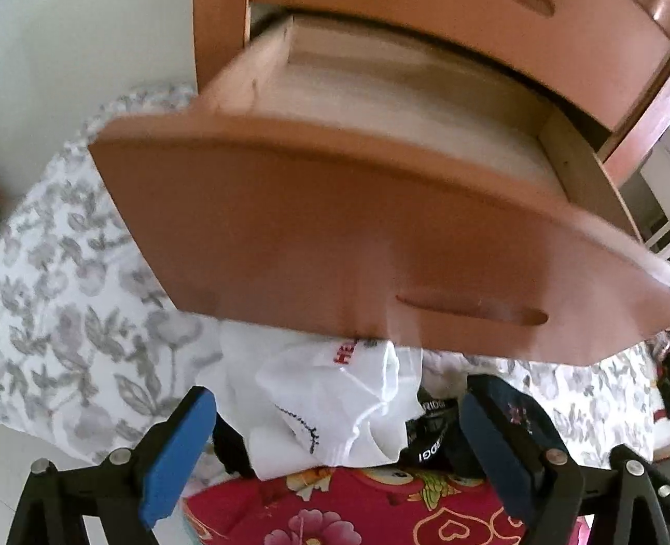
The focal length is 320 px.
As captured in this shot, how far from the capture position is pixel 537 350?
20.7 centimetres

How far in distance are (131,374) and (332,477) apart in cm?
24.4

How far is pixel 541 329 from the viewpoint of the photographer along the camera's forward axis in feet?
0.577

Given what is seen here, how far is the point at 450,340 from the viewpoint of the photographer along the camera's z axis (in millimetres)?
203

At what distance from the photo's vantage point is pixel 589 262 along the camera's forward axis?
0.114m

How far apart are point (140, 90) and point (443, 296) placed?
2.610 ft

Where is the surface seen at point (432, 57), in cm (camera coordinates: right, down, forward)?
(11.2, -25.7, 30.0)

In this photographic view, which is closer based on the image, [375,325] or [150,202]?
[150,202]

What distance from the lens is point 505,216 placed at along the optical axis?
0.337ft

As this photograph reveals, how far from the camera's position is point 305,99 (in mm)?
278

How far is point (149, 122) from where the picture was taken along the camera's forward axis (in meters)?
0.090

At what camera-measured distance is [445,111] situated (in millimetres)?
318

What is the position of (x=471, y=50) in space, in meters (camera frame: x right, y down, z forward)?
(0.158, -0.268, 0.284)

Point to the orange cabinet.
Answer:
(492, 13)

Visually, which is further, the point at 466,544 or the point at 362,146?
the point at 466,544

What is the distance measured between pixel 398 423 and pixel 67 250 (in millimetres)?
474

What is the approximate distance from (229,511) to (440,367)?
0.248m

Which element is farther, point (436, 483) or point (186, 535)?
point (186, 535)

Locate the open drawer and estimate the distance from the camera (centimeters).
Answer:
(362, 236), 12.3 centimeters
